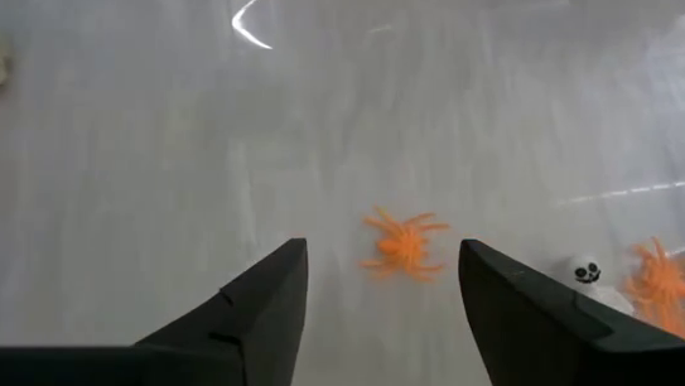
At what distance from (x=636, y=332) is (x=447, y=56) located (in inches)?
5.51

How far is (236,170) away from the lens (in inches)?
6.29

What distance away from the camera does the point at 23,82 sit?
0.562 ft

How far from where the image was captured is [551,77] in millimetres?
172

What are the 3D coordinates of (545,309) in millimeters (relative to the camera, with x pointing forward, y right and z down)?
(69, 35, 20)

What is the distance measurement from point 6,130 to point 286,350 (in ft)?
0.52

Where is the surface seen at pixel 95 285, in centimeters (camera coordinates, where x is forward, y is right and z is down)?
(14.7, -8.8, 3.3)

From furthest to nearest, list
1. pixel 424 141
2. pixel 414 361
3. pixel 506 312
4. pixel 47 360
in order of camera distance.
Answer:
pixel 424 141 → pixel 414 361 → pixel 506 312 → pixel 47 360

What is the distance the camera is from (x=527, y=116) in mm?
167

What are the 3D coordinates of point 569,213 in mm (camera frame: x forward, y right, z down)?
(154, 88, 8)

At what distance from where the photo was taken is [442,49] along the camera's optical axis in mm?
176

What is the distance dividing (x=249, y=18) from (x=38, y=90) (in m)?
0.09

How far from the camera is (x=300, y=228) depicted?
0.15 m

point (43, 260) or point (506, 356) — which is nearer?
point (506, 356)

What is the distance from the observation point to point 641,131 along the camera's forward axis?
165 mm

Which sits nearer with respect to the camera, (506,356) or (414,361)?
(506,356)

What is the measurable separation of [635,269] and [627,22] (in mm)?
114

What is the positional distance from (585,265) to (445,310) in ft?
0.17

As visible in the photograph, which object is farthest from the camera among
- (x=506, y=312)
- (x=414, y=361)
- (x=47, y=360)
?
(x=414, y=361)

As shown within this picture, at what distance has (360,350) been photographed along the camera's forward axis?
0.14 m

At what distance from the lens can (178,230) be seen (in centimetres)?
15.3

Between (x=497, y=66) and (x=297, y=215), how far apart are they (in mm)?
107
